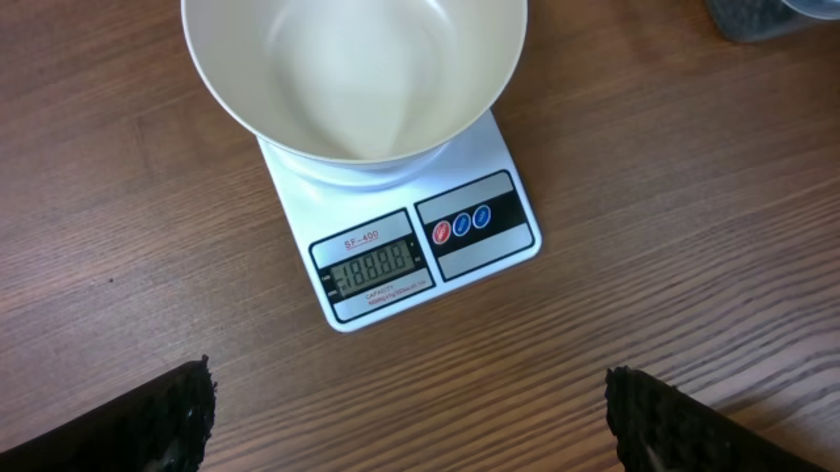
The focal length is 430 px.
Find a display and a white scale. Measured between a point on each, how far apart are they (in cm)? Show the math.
Display: at (386, 262), depth ≈ 27.7 cm
White scale: at (410, 228), depth ≈ 27.8 cm
Difference across the image ≈ 2.7 cm
Depth difference = 27.8 - 27.7 = 0.1 cm
Distance = sqrt(difference across the image^2 + depth difference^2) = sqrt(2.7^2 + 0.1^2) = 2.7 cm
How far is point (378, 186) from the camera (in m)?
0.271
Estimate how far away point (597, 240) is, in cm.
30.8
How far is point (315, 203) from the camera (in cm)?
27.4
